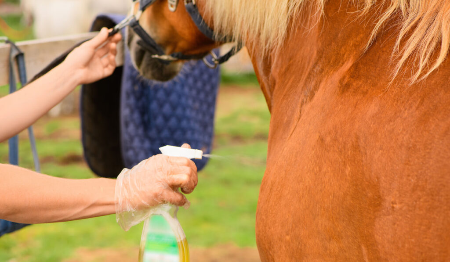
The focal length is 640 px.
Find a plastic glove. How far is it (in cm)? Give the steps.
Pixel: (152, 187)
Endpoints: (115, 209), (193, 163)
Span in the image = sqrt((193 - 115)^2 + (209 - 163)^2) = 91 px
True span ≈ 15.8 cm
Distance from the camera = focal length * true span / span in the image = 640 * 15.8 / 91 = 111.1 cm
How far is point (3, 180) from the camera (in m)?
1.063
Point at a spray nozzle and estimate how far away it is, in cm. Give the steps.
Pixel: (181, 152)
Endpoints: (159, 149), (202, 155)
Span in the image = sqrt((202 - 159)^2 + (155 - 149)^2) = 43 px
True span ≈ 7.9 cm
Distance from the camera = focal length * true span / span in the image = 640 * 7.9 / 43 = 117.6 cm
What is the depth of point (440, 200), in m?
0.946
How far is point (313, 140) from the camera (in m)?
1.075
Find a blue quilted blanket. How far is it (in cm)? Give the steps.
Pixel: (146, 113)
Endpoints: (82, 130), (216, 94)
Span in the image = sqrt((216 - 82)^2 + (130 - 94)^2) = 139 px
True span ≈ 42.1 cm
Distance from the camera = focal length * true span / span in the image = 640 * 42.1 / 139 = 193.8 cm
